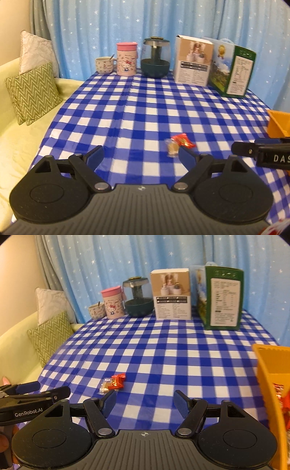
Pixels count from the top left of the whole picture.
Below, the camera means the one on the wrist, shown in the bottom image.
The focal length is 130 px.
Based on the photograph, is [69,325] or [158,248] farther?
[69,325]

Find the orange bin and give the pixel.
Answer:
[268, 372]

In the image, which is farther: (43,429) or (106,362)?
(106,362)

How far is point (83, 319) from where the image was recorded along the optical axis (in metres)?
1.203

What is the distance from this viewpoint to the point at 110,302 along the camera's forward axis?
1.760 feet

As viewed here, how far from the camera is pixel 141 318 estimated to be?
53.1 cm

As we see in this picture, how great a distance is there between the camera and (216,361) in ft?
0.928

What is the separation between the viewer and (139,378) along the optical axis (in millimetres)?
290

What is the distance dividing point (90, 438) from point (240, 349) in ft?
1.240

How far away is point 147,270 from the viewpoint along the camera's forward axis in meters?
0.652

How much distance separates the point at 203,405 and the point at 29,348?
4.457 ft

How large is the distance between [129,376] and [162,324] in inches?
9.59

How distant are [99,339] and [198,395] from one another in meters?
0.357

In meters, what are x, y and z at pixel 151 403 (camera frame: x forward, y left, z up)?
(0.238, -0.015, -0.078)

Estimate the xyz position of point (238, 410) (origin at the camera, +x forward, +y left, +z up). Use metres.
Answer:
(0.068, -0.061, -0.032)

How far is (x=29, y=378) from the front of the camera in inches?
35.56

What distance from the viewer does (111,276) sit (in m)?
0.777

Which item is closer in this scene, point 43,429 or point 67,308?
point 43,429
